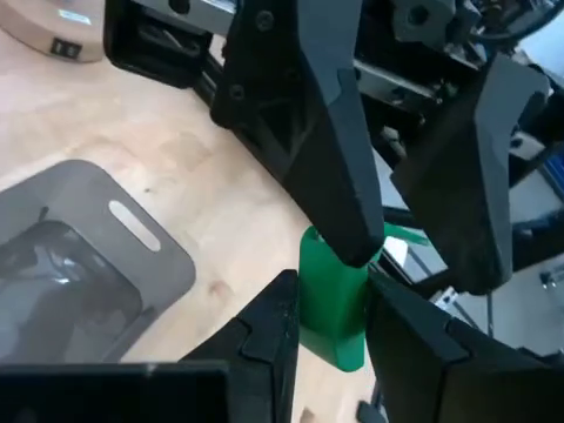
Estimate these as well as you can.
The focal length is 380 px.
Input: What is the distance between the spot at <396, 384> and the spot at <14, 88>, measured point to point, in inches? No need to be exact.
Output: About 18 inches
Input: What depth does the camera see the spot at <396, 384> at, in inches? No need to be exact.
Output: About 3 inches
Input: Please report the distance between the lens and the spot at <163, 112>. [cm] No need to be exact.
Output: About 50 centimetres
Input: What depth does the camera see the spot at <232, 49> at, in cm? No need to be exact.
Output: About 12 centimetres
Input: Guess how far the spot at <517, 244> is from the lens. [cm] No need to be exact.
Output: About 49 centimetres
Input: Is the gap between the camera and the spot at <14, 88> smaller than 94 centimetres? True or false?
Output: True
